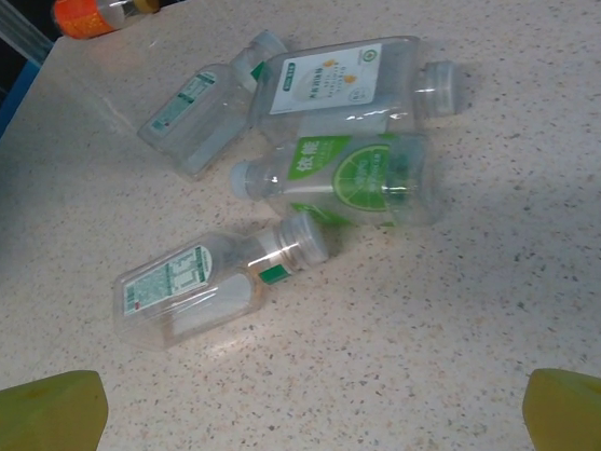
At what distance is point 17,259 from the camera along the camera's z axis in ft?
1.606

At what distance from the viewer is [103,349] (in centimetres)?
37.6

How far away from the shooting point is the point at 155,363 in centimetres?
34.6

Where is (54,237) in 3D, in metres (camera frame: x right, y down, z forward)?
(-0.279, 0.014, 0.479)

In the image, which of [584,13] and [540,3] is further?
[540,3]

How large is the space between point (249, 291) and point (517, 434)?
7.44 inches

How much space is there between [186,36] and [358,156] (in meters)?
0.393

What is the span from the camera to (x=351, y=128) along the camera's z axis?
30.9 centimetres

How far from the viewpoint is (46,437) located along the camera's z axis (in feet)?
0.244

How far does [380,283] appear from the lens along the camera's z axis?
0.299 m

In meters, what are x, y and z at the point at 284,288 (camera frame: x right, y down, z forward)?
(-0.013, 0.049, 0.329)

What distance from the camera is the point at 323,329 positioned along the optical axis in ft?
0.986

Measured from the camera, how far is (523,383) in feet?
0.775

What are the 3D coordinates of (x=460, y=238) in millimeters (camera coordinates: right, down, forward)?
(110, 9, 290)

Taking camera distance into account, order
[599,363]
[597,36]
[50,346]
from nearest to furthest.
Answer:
[599,363] < [597,36] < [50,346]

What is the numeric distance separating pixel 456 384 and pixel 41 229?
18.79 inches

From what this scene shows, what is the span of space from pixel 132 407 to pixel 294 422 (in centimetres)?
14.3

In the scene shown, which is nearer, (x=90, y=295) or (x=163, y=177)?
(x=90, y=295)

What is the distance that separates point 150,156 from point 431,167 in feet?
1.052

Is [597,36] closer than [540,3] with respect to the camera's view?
Yes

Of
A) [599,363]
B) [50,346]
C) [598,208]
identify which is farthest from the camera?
[50,346]

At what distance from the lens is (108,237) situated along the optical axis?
1.447 feet

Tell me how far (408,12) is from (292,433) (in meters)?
0.388
